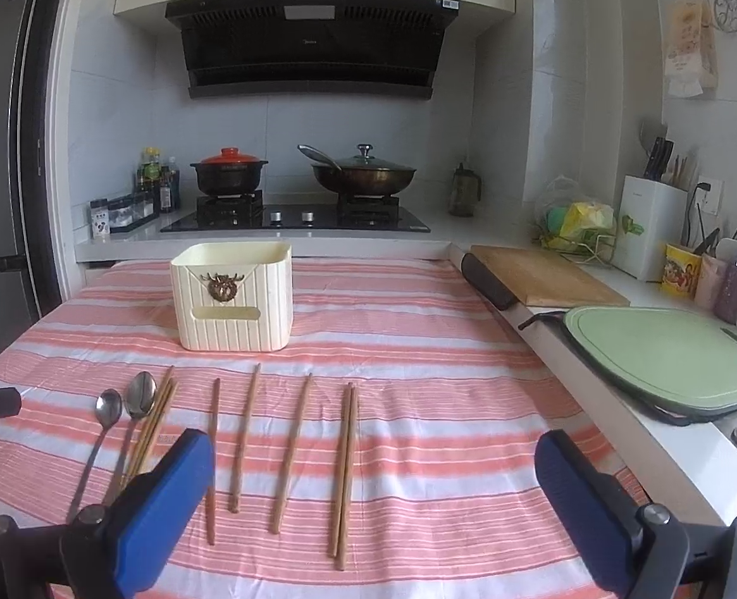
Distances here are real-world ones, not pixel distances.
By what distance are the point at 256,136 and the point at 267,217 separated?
0.44 meters

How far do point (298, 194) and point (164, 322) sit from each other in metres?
0.97

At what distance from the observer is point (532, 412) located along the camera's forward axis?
1.339 feet

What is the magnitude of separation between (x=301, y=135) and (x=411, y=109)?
424 mm

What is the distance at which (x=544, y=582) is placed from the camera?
207mm

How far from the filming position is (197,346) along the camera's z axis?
503 millimetres

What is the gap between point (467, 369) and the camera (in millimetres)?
498

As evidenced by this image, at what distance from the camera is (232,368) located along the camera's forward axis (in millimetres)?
468

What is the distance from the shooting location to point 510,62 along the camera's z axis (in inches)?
38.95

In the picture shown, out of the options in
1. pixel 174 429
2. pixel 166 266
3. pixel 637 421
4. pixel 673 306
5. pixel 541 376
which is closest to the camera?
pixel 637 421

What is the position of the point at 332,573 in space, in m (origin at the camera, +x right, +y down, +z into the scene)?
(-0.026, 0.192, 0.224)

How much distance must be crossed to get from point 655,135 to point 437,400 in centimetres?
97.3

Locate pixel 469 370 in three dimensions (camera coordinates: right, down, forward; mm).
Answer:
(132, 93, 495)

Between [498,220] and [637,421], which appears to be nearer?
[637,421]

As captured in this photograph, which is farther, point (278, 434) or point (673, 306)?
point (673, 306)

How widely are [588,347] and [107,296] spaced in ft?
2.72

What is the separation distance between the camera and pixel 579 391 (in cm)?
40.2

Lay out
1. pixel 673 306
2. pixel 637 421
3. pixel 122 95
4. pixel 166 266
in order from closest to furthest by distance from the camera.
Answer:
pixel 637 421 < pixel 673 306 < pixel 166 266 < pixel 122 95

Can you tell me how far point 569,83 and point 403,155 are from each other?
685mm

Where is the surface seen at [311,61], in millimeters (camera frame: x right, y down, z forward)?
(-193, -805, 1128)

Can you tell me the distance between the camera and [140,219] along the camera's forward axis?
1070mm

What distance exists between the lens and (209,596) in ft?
0.62

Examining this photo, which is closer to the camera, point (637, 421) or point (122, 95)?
point (637, 421)
